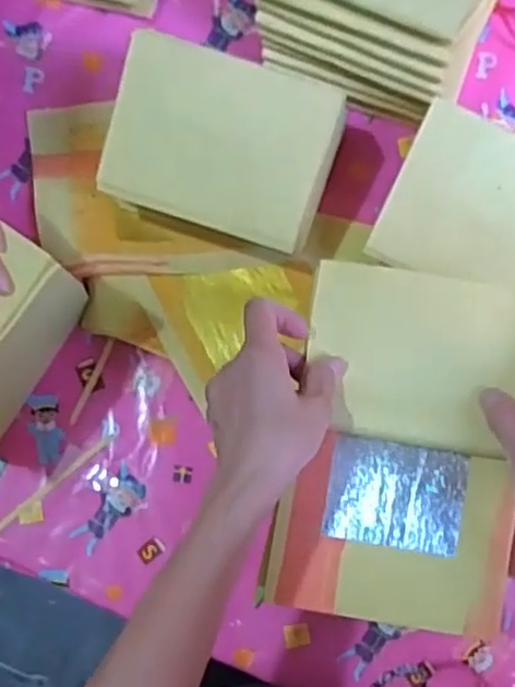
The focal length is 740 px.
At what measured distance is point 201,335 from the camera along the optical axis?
634 millimetres

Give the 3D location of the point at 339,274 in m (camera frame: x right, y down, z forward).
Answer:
(0.057, -0.044, 0.521)

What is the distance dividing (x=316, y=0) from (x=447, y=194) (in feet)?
0.580

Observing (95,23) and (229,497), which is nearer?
(229,497)

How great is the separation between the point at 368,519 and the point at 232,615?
18.0 centimetres

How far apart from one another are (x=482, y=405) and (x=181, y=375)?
0.844 feet

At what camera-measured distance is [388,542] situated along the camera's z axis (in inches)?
18.82

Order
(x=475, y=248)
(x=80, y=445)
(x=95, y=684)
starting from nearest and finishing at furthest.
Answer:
(x=95, y=684) < (x=475, y=248) < (x=80, y=445)

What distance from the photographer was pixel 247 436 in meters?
0.423

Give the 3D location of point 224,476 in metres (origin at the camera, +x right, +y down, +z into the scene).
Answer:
(-0.019, 0.077, 0.415)

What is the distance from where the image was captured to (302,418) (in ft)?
1.441

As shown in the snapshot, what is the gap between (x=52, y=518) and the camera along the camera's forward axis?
61.8 centimetres

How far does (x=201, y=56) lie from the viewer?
1.985 feet

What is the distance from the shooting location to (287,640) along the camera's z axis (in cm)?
58.3

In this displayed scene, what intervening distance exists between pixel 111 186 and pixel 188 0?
201mm

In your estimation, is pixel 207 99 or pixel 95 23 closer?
pixel 207 99

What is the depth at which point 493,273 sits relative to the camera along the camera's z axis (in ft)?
1.857

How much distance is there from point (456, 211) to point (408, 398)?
155 millimetres

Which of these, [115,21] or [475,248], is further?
[115,21]

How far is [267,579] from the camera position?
0.482 m

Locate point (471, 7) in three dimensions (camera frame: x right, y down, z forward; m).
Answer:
(0.160, -0.243, 0.596)

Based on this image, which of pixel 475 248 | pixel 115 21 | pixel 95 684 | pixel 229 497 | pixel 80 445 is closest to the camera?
pixel 95 684

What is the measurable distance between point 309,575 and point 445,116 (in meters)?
0.337
